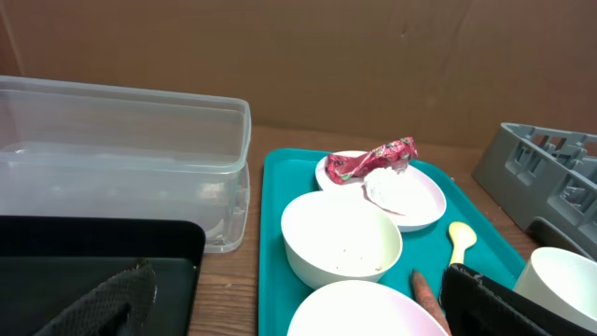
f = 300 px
- the carrot near (423, 294) z distance from camera: 28.2 cm
- the bowl near (342, 238) L-R distance from jaws: right 4.8 cm
- TCP vertical move in camera frame for the carrot near (423, 294): down
- side shift to align with the carrot near (423, 294): right 11.7 cm
- fingertips to the bowl near (342, 238) along approach axis: 19.8 cm
